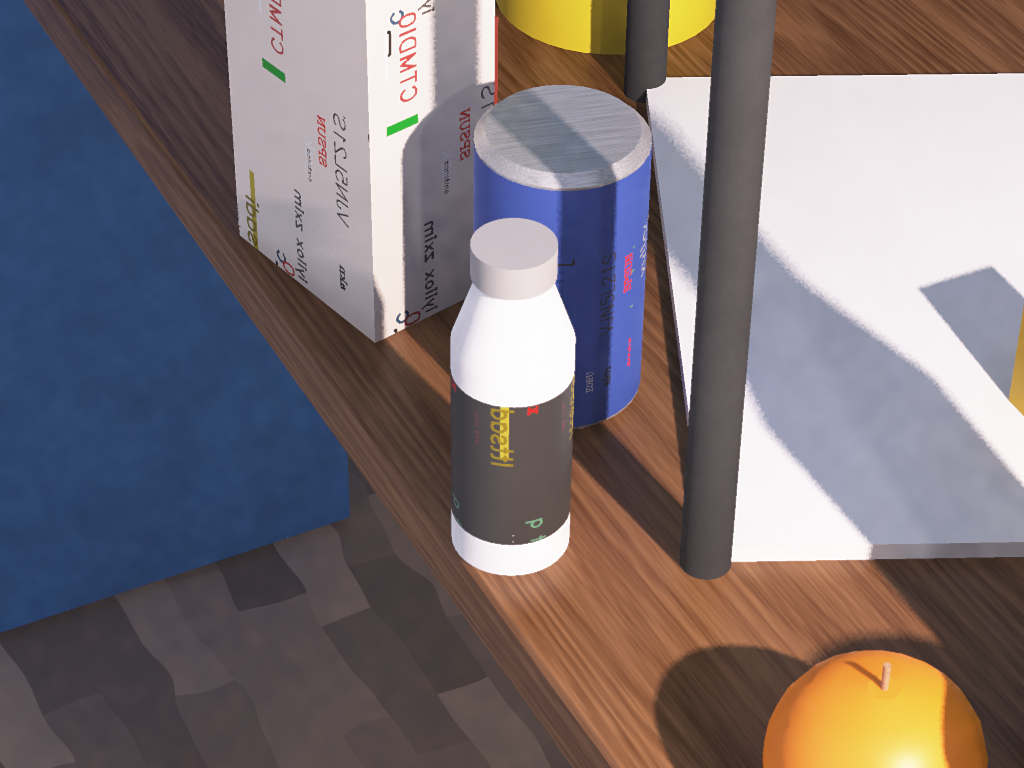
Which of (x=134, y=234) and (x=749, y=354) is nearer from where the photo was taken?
(x=749, y=354)

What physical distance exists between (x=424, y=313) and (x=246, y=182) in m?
0.10

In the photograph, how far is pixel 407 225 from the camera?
3.608ft

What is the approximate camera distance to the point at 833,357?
110.8 cm

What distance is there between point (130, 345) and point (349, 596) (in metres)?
0.29

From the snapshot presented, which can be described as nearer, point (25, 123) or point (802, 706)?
point (802, 706)

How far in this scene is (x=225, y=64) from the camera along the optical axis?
4.208 ft

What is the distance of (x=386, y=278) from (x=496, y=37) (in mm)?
175

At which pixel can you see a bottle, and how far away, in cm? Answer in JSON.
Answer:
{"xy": [512, 403], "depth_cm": 96.8}

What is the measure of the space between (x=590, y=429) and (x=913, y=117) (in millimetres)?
255

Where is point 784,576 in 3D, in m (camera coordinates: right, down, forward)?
(0.100, 0.071, 1.021)

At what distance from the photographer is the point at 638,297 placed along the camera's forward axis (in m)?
1.06

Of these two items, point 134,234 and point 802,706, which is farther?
point 134,234

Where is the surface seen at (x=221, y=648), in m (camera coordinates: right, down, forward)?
(-0.224, 0.204, 2.147)

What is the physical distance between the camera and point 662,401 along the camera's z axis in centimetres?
109.8

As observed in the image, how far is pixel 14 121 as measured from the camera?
1885 mm

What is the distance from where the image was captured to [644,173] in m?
1.02

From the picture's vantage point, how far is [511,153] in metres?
1.01
